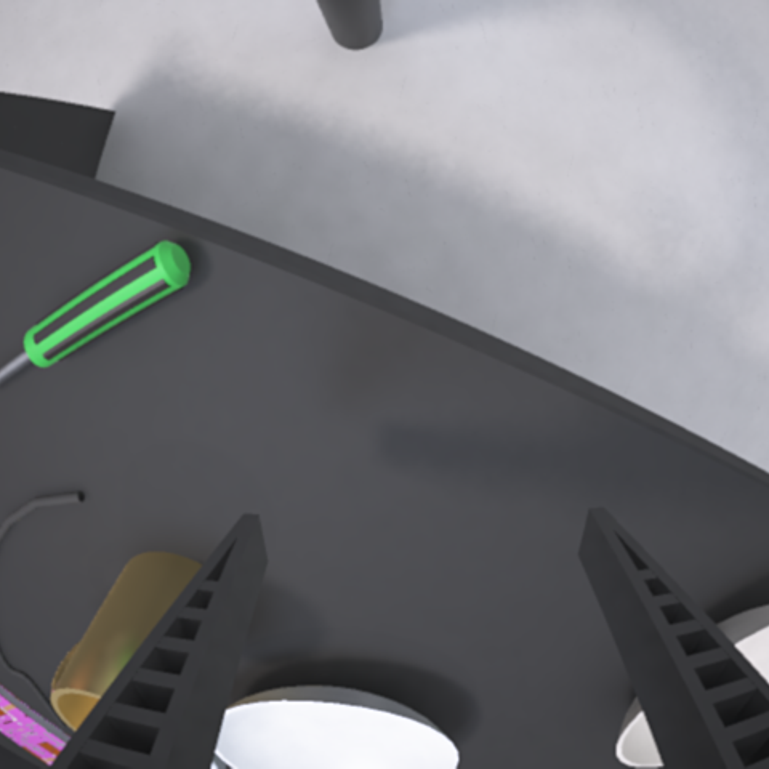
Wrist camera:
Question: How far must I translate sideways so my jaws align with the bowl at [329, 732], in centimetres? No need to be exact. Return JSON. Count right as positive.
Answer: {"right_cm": -5}

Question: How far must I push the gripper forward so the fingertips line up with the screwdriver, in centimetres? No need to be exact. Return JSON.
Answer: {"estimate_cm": 5}

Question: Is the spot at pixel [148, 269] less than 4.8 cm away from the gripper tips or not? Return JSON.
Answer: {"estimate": false}

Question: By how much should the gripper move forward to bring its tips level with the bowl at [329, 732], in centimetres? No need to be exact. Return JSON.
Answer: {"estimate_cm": 6}

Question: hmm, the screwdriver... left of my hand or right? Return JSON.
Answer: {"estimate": "left"}

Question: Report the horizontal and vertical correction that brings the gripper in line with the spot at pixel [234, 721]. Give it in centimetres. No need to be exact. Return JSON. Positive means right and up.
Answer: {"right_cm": -11, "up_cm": -20}

